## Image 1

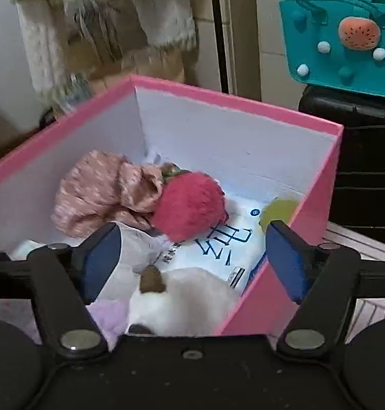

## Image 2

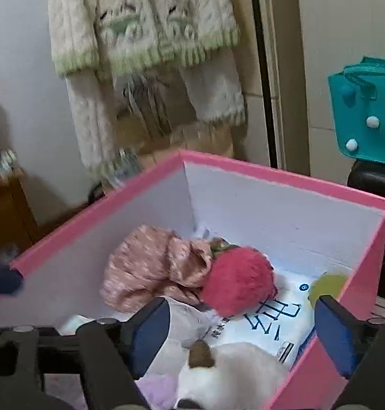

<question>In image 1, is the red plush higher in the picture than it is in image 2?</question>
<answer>yes</answer>
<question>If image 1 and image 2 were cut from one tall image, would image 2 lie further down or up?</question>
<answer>up</answer>
